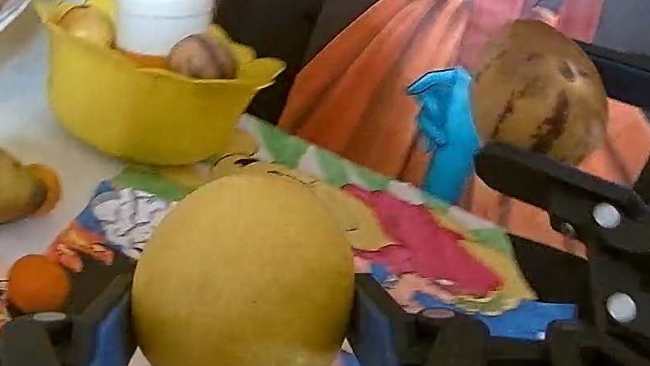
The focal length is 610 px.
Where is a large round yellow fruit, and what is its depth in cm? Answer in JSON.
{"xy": [243, 294], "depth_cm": 11.7}
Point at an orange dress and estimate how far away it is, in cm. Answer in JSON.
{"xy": [394, 52], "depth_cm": 84.0}
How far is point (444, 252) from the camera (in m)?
0.536
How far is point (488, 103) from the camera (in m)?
0.175
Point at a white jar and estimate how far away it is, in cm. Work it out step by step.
Position in the image: (165, 9)
Edge pixels: (116, 3), (213, 16)
Span in pixels = √((213 − 116)² + (16 − 3)²) = 98 px
True span ≈ 7.8 cm
Depth = focal length × true span ÷ span in pixels = 610 × 7.8 ÷ 98 = 48.6 cm
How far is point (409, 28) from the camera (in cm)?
82.6
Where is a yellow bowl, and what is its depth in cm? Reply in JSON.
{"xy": [149, 103], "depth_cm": 44.9}
